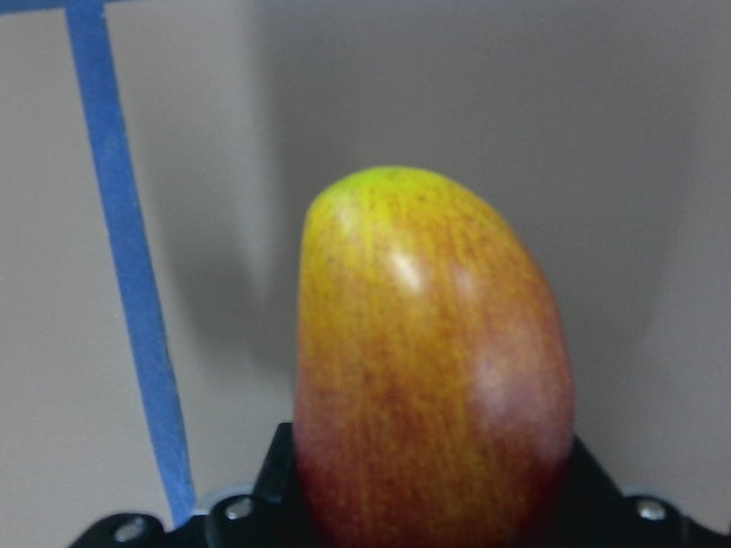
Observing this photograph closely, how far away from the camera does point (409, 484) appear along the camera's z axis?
0.11 meters

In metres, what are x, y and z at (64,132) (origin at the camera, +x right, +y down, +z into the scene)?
(-0.080, -0.038, 0.147)

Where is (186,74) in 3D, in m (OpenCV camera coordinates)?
(-0.046, -0.051, 0.142)

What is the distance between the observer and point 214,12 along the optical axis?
13.8 cm

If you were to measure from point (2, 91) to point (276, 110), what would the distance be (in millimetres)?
72

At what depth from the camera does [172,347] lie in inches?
6.44

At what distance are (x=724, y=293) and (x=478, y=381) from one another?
0.09 meters

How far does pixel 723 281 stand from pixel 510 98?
0.253 feet

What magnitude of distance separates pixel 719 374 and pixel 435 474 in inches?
3.96

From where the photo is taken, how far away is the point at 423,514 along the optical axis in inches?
4.31

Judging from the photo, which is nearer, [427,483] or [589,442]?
[427,483]

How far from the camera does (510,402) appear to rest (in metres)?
0.11

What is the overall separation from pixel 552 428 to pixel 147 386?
0.12 meters

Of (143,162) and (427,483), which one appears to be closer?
(427,483)

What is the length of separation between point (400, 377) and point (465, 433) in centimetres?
1.7

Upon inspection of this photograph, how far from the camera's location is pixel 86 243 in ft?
0.51

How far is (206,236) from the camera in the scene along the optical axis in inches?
6.05

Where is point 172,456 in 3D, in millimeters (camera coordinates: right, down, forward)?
(-61, 58, 175)

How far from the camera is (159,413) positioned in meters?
0.17

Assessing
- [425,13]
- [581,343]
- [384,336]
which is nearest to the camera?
[384,336]

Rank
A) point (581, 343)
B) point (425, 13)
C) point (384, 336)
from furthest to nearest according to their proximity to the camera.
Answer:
point (581, 343) → point (425, 13) → point (384, 336)

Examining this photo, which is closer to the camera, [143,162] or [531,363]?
[531,363]

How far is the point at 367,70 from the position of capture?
140 mm
